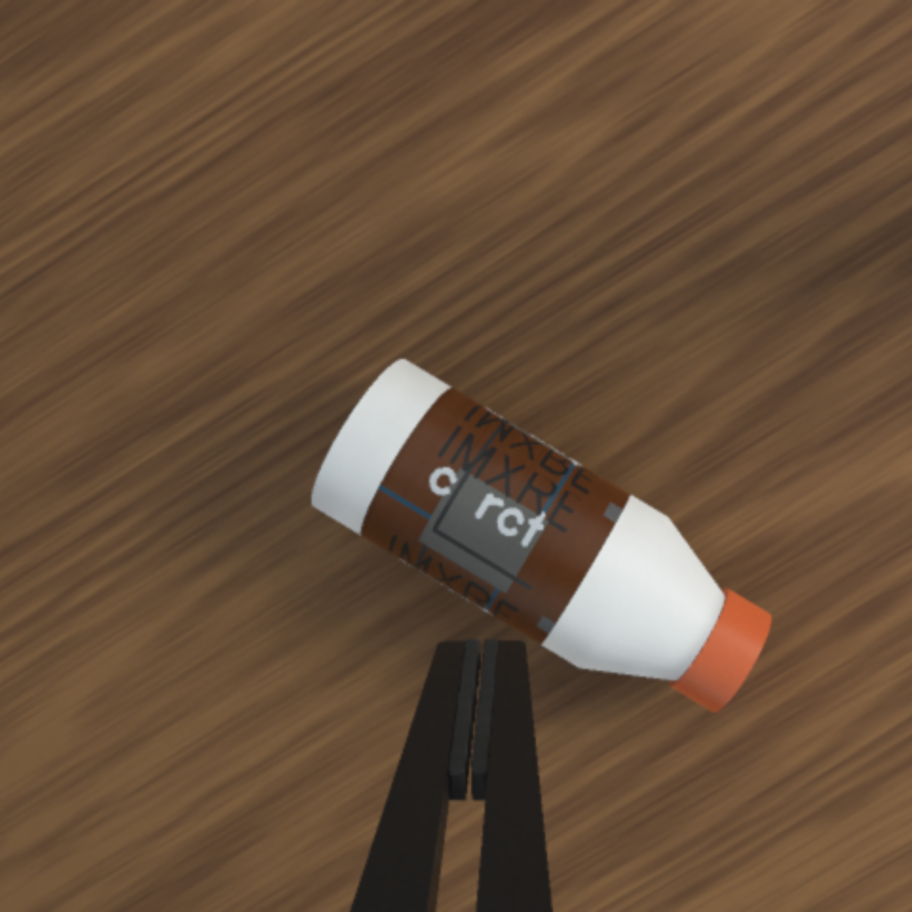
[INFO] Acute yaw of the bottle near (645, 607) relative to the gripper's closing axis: 31 degrees
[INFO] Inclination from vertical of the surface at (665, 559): 41 degrees
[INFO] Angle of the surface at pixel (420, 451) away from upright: 73 degrees
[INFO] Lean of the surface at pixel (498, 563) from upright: 72 degrees
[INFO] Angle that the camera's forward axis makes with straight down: 9 degrees
